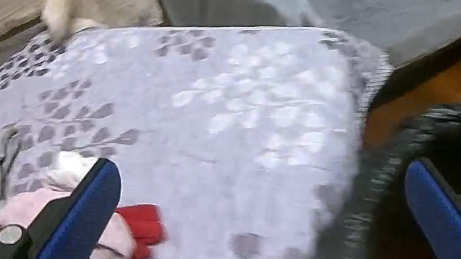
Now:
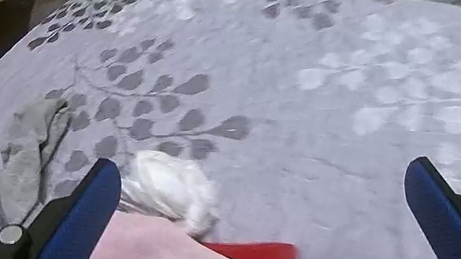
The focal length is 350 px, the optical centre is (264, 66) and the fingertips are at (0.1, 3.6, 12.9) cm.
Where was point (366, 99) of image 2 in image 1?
[219, 109]
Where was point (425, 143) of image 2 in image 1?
[259, 135]
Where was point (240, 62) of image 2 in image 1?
[136, 91]
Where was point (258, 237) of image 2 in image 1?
[136, 202]
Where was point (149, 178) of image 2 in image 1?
[65, 166]
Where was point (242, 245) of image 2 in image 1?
[124, 207]
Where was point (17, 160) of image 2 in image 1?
out of view
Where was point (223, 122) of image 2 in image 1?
[122, 134]
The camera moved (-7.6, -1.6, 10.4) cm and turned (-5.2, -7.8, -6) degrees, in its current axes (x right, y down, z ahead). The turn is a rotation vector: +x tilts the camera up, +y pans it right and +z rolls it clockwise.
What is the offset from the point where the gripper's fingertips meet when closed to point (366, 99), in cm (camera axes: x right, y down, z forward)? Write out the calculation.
In image 1: (219, 109)
Lens distortion: small
With the camera's turn undone = (219, 109) rotated by (5.2, 7.8, 6) degrees = (264, 74)
Parallax in x = 264 - 366 = -102 px
Pixels from centre = 264 - 264 = 0 px
Depth = (focal length · move right - pixels from centre · move ahead) / parallax = (350 · (-7.6) - 0 · 10.4) / (-102) = (-2660 - 0) / (-102) = -2660 / (-102) = 26.1 cm
Right of the camera ≈ 7.9 cm
Down from the camera ≈ 2.5 cm
Offset = (right, down, depth) - fingertips = (7.9, 2.5, 26.1) - (0.1, 3.6, 12.9) = (7.8, -1.1, 13.2) cm
Between the fingers? no
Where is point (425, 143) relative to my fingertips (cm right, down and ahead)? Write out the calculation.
In image 1: (259, 135)
Lens distortion: too large to triangulate
Depth ≈ 21.7 cm
Right of the camera ≈ 11.0 cm
Down from the camera ≈ 5.2 cm
Offset = (right, down, depth) - fingertips = (11.0, 5.2, 21.7) - (0.1, 3.6, 12.9) = (10.9, 1.6, 8.8) cm
Between the fingers? no
